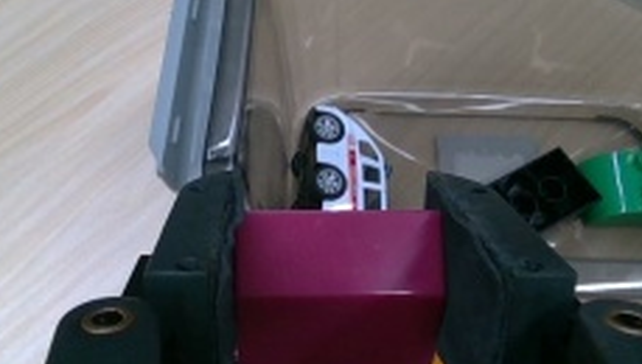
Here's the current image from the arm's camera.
**Please tell me the depth of the spot at (632, 149) as seen from the camera.
(A) 30.2 centimeters (B) 64.8 centimeters**
(A)

**If you measured from the camera, would the spot at (138, 74) or the spot at (242, 334) be closer?
(A) the spot at (138, 74) (B) the spot at (242, 334)**
(B)

**Which one is more distant from the lens: the spot at (54, 74) or the spot at (217, 359)?
(A) the spot at (217, 359) (B) the spot at (54, 74)**
(B)

**Guess how far the spot at (629, 239) is from the lens.
(A) 134.8 centimeters (B) 50.3 centimeters (C) 82.3 centimeters (D) 30.7 centimeters**
(D)

